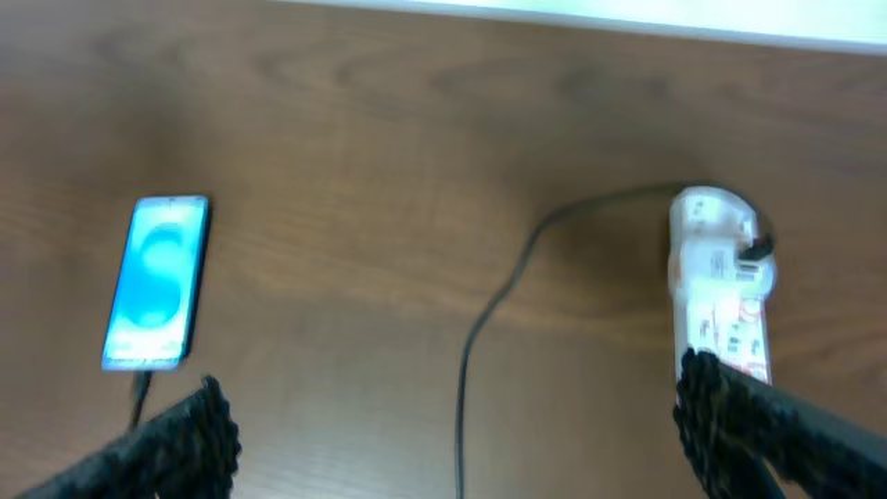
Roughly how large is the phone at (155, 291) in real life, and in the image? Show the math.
Physical size ~ 16.1 cm
Edges: (142, 368), (172, 196)
Size in pixels = sqrt((172 - 142)**2 + (368 - 196)**2) = 175 px
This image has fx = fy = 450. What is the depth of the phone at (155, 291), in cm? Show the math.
Distance from the camera = focal length * physical size / size in pixels = 450 * 16.1 / 175 = 41.4 cm
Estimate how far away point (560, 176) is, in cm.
44.0
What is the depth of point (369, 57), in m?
0.491
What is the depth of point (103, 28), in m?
0.513
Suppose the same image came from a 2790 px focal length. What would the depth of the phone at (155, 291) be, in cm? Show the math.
Distance from the camera = focal length * physical size / size in pixels = 2790 * 16.1 / 175 = 256.7 cm
